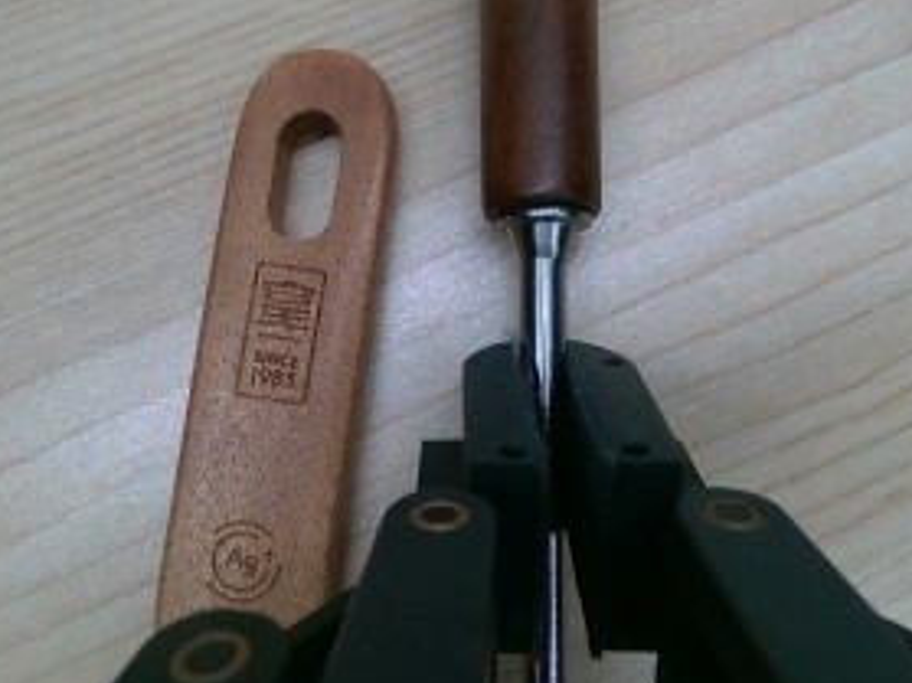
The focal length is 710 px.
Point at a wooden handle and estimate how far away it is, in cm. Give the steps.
Location: (282, 341)
Endpoints: (201, 332), (363, 355)
Size in pixels = sqrt((363 - 201)^2 + (355 - 332)^2) = 164 px
Real size: about 2.5 cm
Distance = focal length * real size / size in pixels = 710 * 2.5 / 164 = 10.8 cm
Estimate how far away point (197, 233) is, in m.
0.115
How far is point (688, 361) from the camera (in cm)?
11.3
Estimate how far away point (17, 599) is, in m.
0.112
